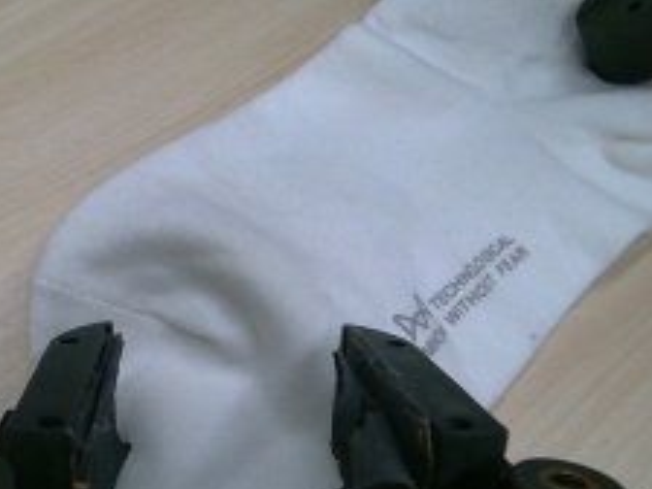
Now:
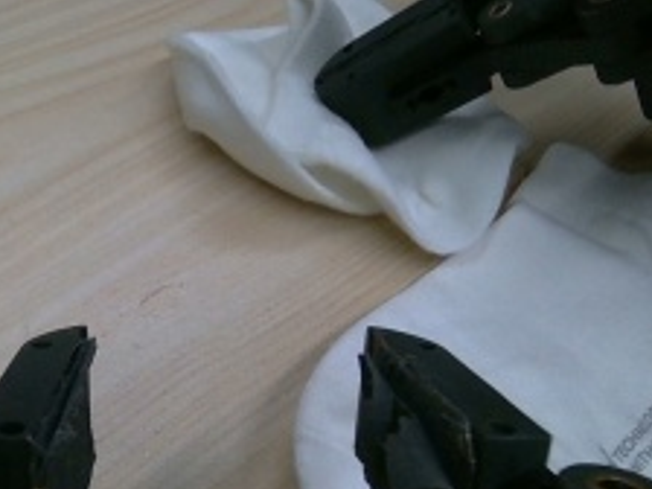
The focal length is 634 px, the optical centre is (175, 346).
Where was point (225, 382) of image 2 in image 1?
[15, 241]
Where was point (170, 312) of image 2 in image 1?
out of view
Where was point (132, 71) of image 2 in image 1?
out of view
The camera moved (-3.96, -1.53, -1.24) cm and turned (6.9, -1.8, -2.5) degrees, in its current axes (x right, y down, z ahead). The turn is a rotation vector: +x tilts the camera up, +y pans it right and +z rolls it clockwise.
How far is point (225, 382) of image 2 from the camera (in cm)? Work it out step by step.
Same point in image 1: (15, 241)
Lens distortion: small
With the camera's turn undone = (15, 241) rotated by (-6.9, 1.8, 2.5) degrees = (41, 312)
Disparity in x = 41 − 225 = -184 px
Pixels from centre = 41 − 175 = -134 px
Depth = (focal length × move right − pixels from centre × move ahead) / disparity = (634 × (-3.96) − (-134) × (-1.24)) / (-184) = (-2510.64 − 166.16) / (-184) = -2676.8 / (-184) = 14.5 cm
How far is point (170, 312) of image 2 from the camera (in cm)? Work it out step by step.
Same point in image 1: out of view, so can't triangulate
Depth ≈ 15.3 cm
